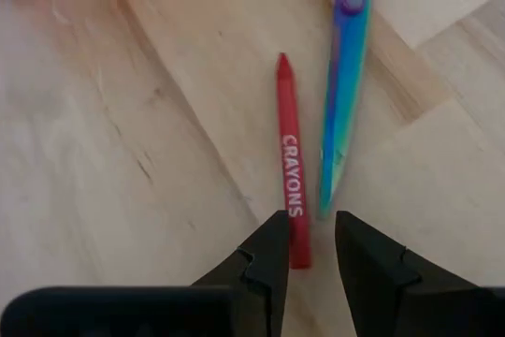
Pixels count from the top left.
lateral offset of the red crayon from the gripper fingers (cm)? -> For the red crayon: 0.8 centimeters to the left.
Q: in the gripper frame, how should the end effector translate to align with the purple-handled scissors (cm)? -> Go 1.2 centimeters to the right and 3.9 centimeters up.
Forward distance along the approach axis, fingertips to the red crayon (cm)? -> Estimated 1.3 centimeters.
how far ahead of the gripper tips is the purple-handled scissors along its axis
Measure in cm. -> About 2.4 centimeters along the axis.
